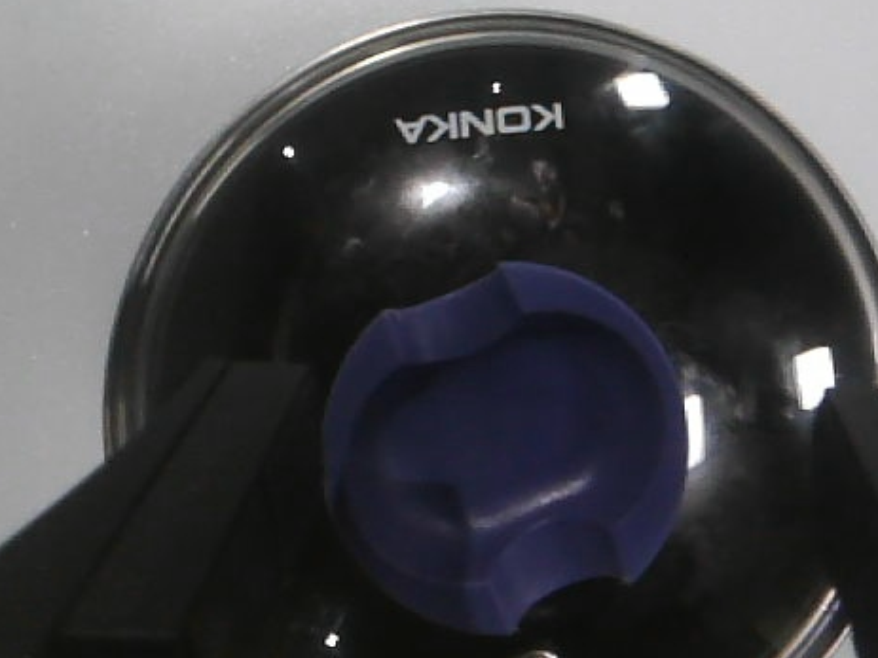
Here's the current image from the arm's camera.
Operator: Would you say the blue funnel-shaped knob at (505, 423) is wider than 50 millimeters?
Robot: yes
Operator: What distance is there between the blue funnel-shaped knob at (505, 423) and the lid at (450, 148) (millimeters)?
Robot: 65 millimeters
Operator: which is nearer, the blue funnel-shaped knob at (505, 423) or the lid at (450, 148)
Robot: the blue funnel-shaped knob
